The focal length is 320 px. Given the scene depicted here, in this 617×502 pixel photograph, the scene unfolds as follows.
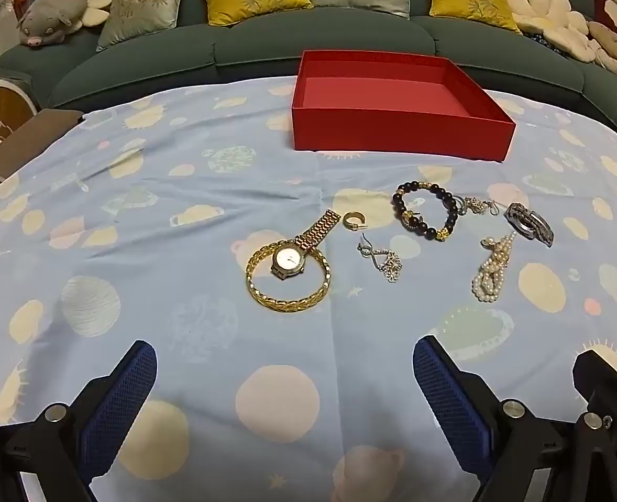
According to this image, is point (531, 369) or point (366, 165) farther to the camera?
point (366, 165)

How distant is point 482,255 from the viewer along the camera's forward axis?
228mm

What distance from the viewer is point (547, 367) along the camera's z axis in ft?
0.535

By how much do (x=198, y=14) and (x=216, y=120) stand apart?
1.169 meters

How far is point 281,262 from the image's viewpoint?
222 millimetres

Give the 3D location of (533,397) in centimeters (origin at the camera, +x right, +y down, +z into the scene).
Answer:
(14.3, 9.0, 15.2)

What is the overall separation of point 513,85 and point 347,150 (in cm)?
97.5

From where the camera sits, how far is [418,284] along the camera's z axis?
0.214 meters

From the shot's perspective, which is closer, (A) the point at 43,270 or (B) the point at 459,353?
(B) the point at 459,353

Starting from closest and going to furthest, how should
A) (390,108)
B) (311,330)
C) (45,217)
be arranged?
(311,330) < (45,217) < (390,108)

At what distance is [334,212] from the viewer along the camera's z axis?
26.2 cm

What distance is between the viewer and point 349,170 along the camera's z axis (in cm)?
29.8

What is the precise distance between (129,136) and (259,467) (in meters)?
0.430

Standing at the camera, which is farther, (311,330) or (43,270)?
(43,270)

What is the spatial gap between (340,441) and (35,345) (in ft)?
0.679

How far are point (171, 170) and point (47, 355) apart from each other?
0.227 m

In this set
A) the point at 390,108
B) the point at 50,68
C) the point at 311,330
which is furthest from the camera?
the point at 50,68

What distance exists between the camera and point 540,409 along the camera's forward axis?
0.146 metres

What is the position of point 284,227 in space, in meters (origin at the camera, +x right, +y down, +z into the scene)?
(-0.019, -0.018, 0.251)

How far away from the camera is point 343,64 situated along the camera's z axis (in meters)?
0.452

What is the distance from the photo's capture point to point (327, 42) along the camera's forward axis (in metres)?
0.838

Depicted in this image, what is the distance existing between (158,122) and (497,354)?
47.6 centimetres

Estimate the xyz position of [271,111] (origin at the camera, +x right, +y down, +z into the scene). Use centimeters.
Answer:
(-4.6, -17.9, 39.0)
